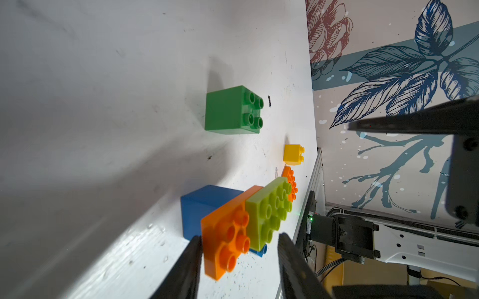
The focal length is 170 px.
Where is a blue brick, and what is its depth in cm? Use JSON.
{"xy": [205, 199], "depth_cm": 12.5}
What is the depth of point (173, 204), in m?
0.123
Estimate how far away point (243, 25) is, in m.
0.198
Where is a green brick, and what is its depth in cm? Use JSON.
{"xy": [235, 105], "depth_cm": 13.1}
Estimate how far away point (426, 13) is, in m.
0.402
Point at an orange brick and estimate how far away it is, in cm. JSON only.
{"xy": [225, 239], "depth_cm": 9.3}
